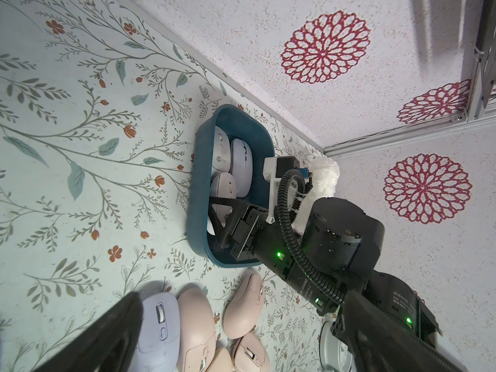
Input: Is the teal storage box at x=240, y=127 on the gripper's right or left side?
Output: Left.
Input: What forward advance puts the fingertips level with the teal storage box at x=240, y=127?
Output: 0.349 metres.
